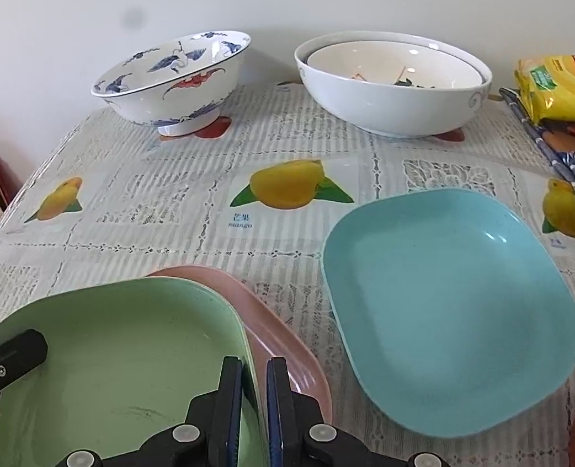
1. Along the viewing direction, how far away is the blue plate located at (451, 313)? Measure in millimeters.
~173 millimeters.
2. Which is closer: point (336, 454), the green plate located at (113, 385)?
Point (336, 454).
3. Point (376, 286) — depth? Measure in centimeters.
~18.8 centimeters.
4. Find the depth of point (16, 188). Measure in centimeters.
~58.1 centimeters.
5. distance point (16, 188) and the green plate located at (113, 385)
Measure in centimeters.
~71.1 centimeters.
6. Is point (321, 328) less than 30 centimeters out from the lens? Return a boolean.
True
